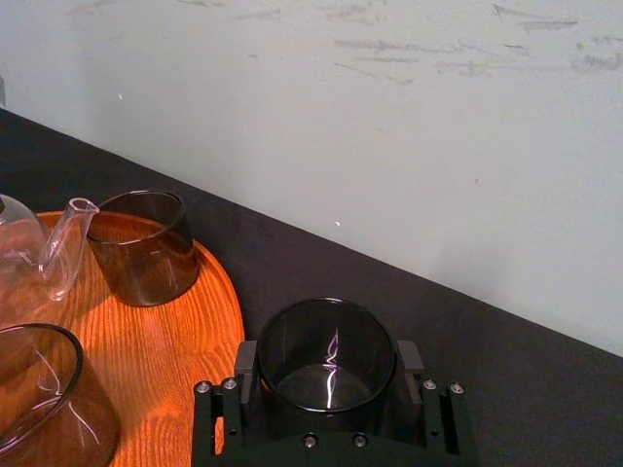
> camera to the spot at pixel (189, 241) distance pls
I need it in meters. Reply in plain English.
From the viewpoint of this photo, the spot at pixel (189, 241) is 0.292 m away.
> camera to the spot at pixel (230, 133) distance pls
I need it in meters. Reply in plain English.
From the viewpoint of this photo, the spot at pixel (230, 133) is 0.371 m away.
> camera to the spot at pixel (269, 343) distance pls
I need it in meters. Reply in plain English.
From the viewpoint of this photo, the spot at pixel (269, 343) is 0.188 m away.
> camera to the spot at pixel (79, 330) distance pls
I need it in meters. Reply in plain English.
From the viewpoint of this photo, the spot at pixel (79, 330) is 0.263 m away.
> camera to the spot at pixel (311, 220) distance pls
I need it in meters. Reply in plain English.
From the viewpoint of this photo, the spot at pixel (311, 220) is 0.367 m away.
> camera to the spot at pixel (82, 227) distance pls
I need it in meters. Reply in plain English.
From the viewpoint of this photo, the spot at pixel (82, 227) is 0.238 m away.
